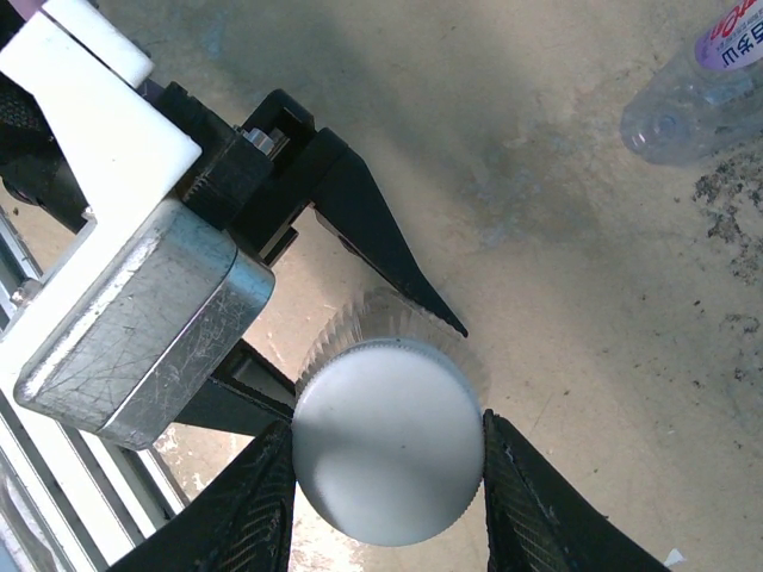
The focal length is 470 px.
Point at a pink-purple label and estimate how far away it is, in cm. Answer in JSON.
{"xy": [730, 47], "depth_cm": 18.6}
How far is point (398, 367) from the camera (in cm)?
9.2
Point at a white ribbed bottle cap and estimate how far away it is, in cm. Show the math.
Position in the image: (388, 426)
Opposite edges: (388, 340), (388, 545)
Size in pixels = 545 − 340 = 205 px
Real size ≈ 4.0 cm
Distance = focal length × real size / size in pixels = 470 × 4.0 / 205 = 9.2 cm
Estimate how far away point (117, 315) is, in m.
0.076
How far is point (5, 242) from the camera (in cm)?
31.5
